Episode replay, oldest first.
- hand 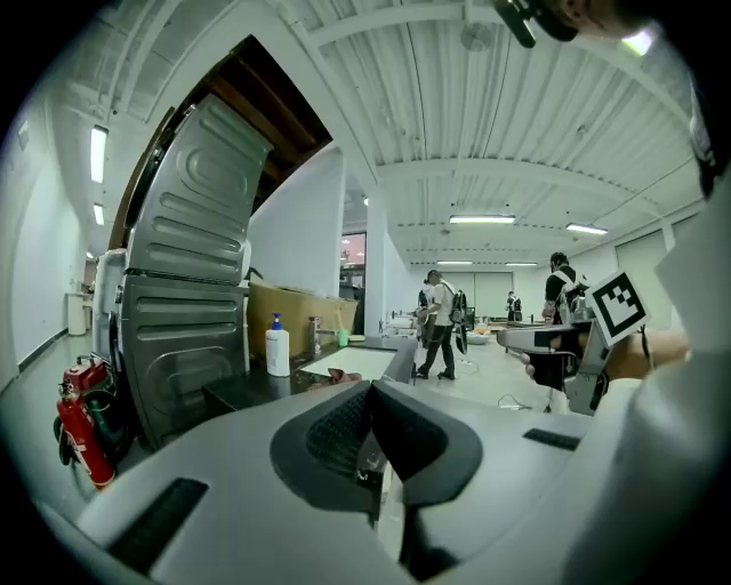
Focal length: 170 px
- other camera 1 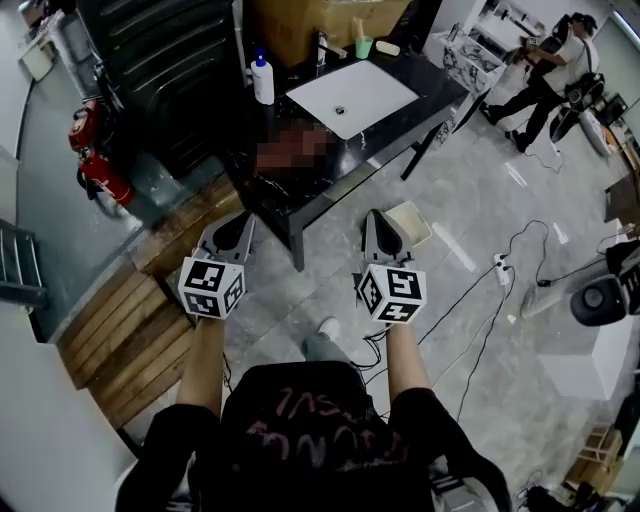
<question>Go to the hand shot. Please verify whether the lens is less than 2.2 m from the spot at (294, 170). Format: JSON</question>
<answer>{"value": true}</answer>
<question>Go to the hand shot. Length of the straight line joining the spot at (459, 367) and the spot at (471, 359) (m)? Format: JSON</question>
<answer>{"value_m": 0.65}</answer>
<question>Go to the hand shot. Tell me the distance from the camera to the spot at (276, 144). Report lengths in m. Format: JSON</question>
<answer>{"value_m": 1.22}</answer>
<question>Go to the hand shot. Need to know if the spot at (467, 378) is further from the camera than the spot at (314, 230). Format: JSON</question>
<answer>{"value": true}</answer>
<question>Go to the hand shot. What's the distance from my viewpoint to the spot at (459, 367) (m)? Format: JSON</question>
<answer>{"value_m": 2.69}</answer>
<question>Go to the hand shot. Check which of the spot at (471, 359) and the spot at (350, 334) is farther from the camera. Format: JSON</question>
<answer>{"value": "spot at (471, 359)"}</answer>
